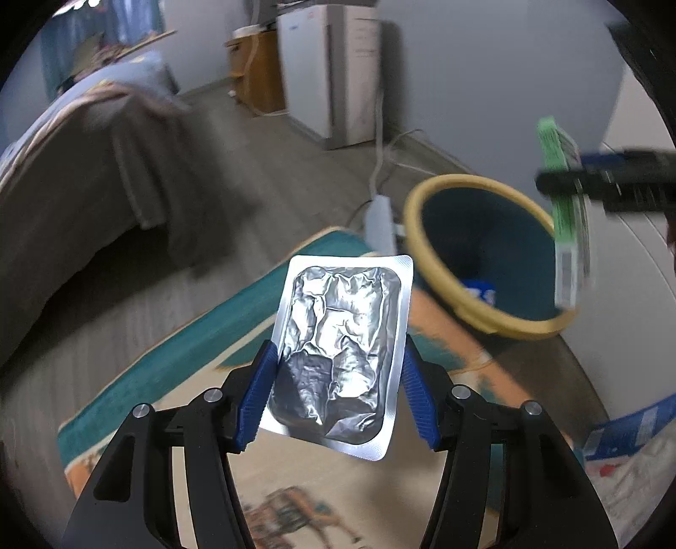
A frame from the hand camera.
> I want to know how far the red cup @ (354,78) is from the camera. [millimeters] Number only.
red cup not visible
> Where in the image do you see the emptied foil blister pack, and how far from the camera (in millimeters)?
(338,350), 111 millimetres
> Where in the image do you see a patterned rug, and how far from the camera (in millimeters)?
(211,313), 238 millimetres
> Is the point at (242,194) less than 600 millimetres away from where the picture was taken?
no
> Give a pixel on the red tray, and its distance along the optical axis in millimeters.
not in frame
